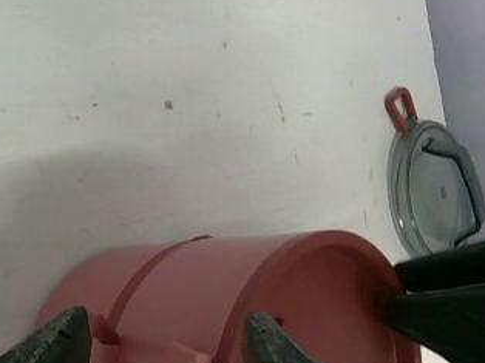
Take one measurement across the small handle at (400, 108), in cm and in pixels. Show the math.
True size ≈ 3.9 cm
Edges: (393, 90), (409, 128)
Size in pixels = sqrt((409 - 393)^2 + (128 - 90)^2) = 41 px
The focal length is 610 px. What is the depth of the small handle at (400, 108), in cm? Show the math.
Distance = focal length * true size / size in pixels = 610 * 3.9 / 41 = 58.0 cm
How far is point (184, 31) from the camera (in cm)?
39.3
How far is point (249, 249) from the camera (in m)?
0.24
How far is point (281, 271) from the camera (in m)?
0.23
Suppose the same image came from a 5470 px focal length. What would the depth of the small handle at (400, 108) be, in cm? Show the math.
Distance = focal length * true size / size in pixels = 5470 * 3.9 / 41 = 520.3 cm
